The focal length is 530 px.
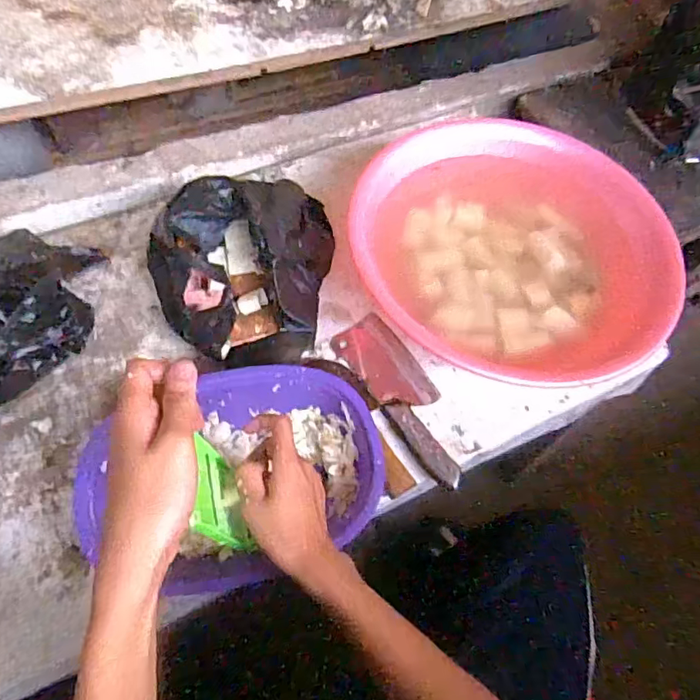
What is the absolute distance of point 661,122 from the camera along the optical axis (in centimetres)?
85.9

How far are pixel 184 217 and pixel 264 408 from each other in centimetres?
23.9

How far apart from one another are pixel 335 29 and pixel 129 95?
383 millimetres

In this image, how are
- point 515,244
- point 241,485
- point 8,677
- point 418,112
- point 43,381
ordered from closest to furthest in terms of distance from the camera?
1. point 241,485
2. point 8,677
3. point 43,381
4. point 515,244
5. point 418,112

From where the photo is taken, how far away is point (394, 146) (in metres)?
0.743

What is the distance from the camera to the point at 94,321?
690mm

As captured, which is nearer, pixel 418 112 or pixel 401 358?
pixel 401 358

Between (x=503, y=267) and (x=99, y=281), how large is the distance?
21.70 inches

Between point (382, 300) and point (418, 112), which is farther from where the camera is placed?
point (418, 112)

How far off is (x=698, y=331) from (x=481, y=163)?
1.086m

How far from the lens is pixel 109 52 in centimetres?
86.7

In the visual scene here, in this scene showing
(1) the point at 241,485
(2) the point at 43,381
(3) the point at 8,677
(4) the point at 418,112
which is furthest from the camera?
(4) the point at 418,112

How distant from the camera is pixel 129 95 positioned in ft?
2.802

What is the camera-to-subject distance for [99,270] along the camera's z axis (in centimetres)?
72.5

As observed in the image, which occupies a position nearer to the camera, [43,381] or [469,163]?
[43,381]

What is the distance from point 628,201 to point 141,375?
25.86 inches

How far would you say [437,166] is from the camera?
763mm

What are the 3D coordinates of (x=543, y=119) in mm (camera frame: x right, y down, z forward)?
(339, -402, 922)

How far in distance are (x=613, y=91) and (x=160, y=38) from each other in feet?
2.584

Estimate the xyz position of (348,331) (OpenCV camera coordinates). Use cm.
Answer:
(-0.2, -2.5, 71.2)

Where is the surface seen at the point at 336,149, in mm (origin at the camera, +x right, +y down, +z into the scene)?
(-22, -329, 866)

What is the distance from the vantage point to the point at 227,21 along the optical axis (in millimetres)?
943

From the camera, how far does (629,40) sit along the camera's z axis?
0.952 metres
